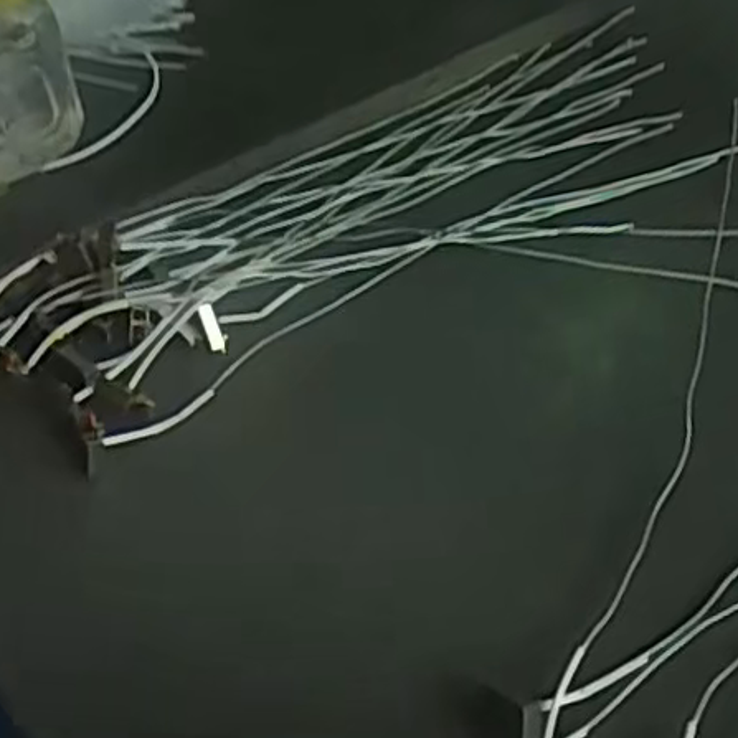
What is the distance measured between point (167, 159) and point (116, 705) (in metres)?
0.595

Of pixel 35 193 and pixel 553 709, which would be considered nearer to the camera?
pixel 553 709

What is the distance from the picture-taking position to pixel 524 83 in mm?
897

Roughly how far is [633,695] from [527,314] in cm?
29.1

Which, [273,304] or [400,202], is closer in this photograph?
[273,304]

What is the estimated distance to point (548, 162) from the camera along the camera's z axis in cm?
79.7

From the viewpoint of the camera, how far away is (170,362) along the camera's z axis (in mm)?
658

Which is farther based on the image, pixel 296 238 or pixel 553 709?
pixel 296 238

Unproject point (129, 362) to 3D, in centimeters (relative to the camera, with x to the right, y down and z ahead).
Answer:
(-15.6, -0.4, 65.9)

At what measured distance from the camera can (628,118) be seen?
84.3cm

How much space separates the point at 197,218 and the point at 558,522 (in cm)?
33.7

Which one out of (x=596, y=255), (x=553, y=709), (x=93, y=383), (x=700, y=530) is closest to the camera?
(x=553, y=709)

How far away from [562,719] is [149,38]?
0.708 m

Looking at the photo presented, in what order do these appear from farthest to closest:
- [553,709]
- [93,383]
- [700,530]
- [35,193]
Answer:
[35,193] > [93,383] > [700,530] > [553,709]

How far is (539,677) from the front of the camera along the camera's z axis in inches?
20.05

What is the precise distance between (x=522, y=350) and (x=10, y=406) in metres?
0.345

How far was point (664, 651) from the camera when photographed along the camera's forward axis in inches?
20.61

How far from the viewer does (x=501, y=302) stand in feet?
2.373

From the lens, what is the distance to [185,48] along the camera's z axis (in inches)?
35.56

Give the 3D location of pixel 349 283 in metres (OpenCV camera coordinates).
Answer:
(-0.014, -0.061, 0.712)

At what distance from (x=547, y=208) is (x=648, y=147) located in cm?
11.8

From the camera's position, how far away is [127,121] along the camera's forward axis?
890mm

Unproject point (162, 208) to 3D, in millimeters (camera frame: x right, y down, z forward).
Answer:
(-150, -117, 733)
